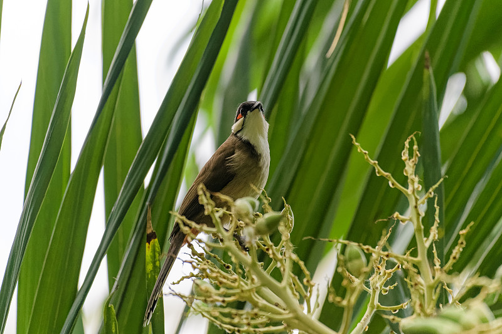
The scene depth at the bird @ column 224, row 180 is 621 mm.
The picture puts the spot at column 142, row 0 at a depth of 431 mm.
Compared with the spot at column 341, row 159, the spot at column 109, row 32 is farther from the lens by 83 mm.
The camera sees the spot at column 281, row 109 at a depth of 496 mm.
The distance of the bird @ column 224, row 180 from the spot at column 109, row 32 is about 149 mm.
